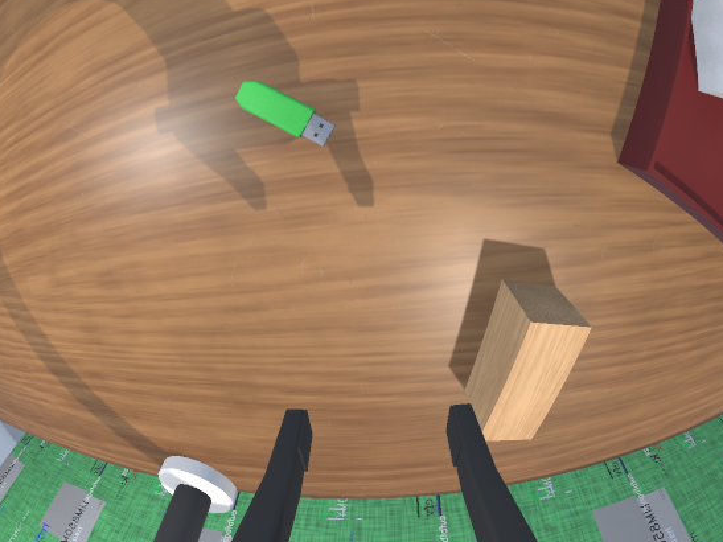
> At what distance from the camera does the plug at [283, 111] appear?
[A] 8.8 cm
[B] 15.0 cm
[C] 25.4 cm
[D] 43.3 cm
[B] 15.0 cm
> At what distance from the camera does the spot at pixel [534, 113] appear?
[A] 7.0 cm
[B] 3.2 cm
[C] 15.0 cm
[C] 15.0 cm
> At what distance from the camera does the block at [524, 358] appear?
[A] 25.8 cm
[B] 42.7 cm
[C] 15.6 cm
[C] 15.6 cm
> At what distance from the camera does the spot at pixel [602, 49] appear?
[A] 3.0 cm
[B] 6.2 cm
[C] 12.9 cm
[C] 12.9 cm
